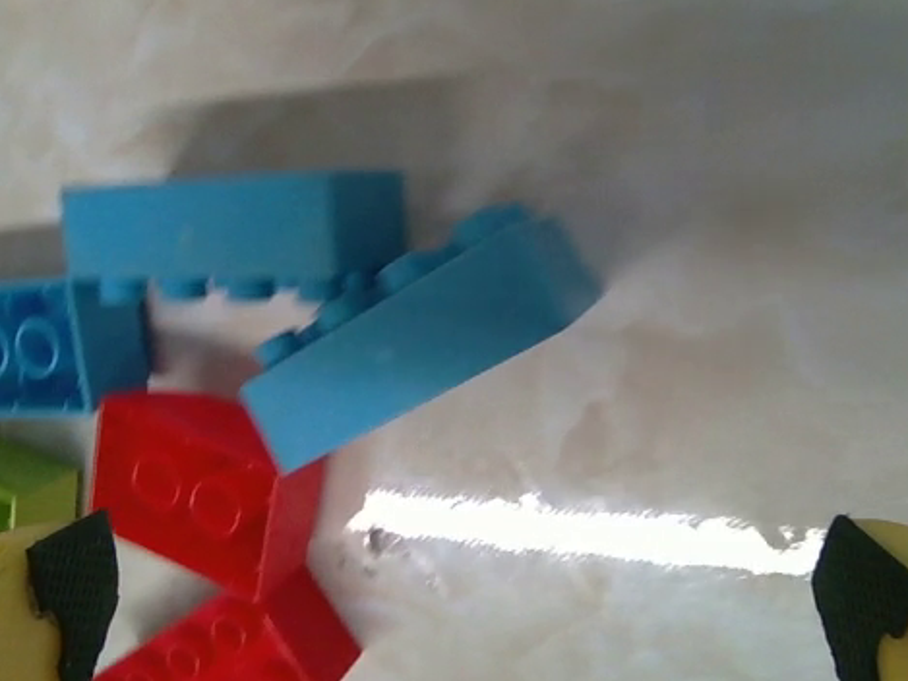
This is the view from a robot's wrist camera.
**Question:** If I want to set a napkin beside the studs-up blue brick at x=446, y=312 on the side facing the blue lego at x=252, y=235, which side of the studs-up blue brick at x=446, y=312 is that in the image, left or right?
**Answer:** left

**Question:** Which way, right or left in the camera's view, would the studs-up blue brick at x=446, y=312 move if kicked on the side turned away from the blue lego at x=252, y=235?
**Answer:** left

